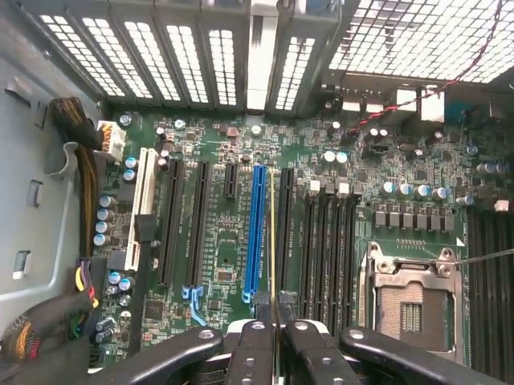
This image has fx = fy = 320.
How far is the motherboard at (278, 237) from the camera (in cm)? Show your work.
Real span ≈ 27.2 cm
Edges: (95, 237), (467, 237)
Span in pixels = 467 - 95 = 372 px
Depth = focal length × real span / span in pixels = 320 × 27.2 / 372 = 23.4 cm
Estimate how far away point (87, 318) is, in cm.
19.4
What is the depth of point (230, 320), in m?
0.221
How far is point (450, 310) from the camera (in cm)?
22.5
